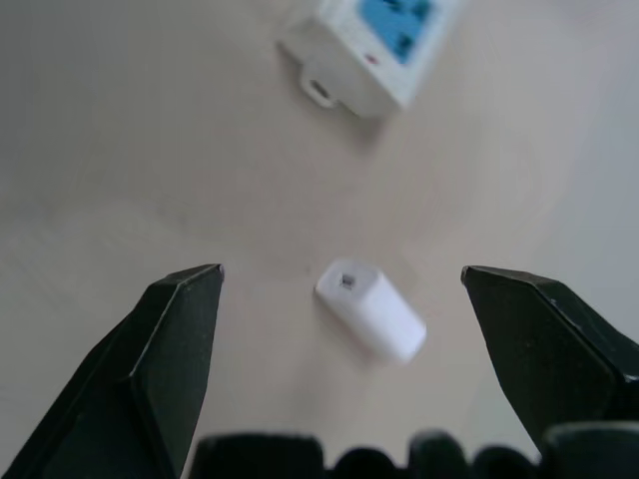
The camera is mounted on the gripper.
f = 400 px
| pixel (148, 325) depth (from camera) | 6.6 centimetres |
| pixel (309, 83) camera range | 19.4 centimetres |
| distance camera to the small white boxy plastic charger at (370, 310) | 18.8 centimetres |
| closer to viewer pixel (319, 115) vs pixel (353, 58) | pixel (353, 58) |
| pixel (292, 270) distance to camera | 20.2 centimetres |
| Distance (the small white boxy plastic charger at (370, 310), pixel (292, 270)) | 4.5 centimetres |
| viewer distance to pixel (355, 112) | 20.8 centimetres |
| pixel (555, 329) distance from pixel (355, 112) | 16.3 centimetres |
